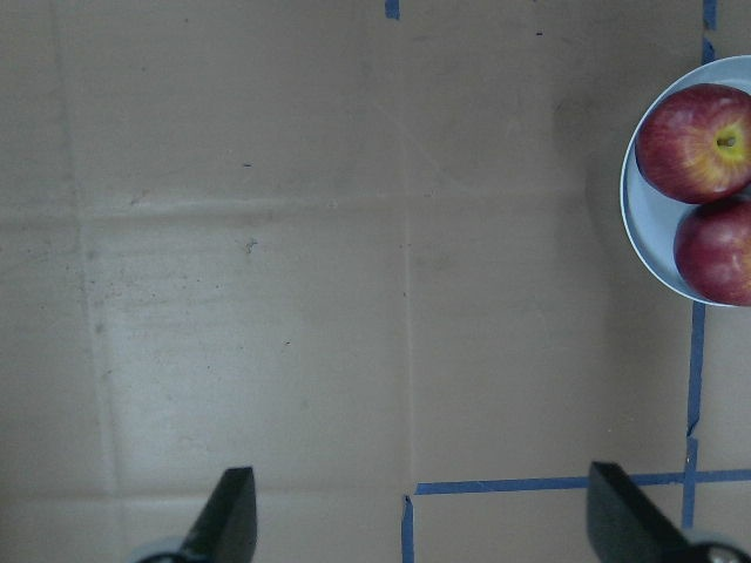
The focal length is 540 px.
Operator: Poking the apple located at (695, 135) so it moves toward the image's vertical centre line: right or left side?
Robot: right
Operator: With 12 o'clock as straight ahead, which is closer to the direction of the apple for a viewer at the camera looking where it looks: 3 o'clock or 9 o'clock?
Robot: 3 o'clock
